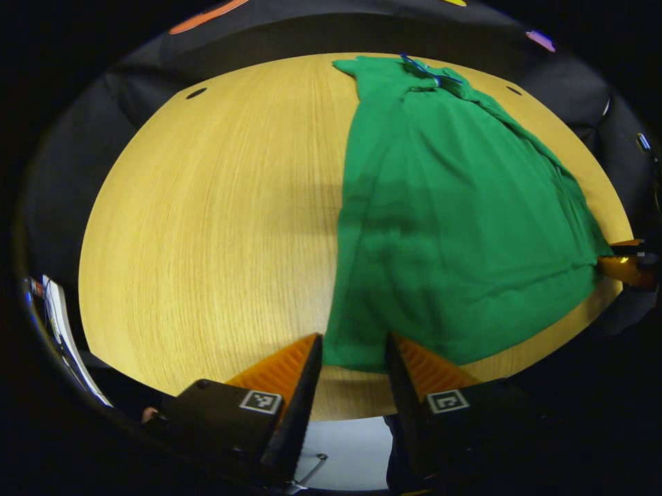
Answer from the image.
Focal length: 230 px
Query: What depth would a depth sensor at the camera report for pixel (x=189, y=248)?
A) 78 mm B) 22 mm C) 42 mm D) 145 mm
Result: D)
Query: Give the depth of pixel (x=245, y=257) relative to the camera.
A) 141 mm B) 392 mm C) 235 mm
Result: A)
Query: Let me know whether pixel (x=301, y=282) is farther from the camera than 300 mm.
A) No B) Yes
Result: A)
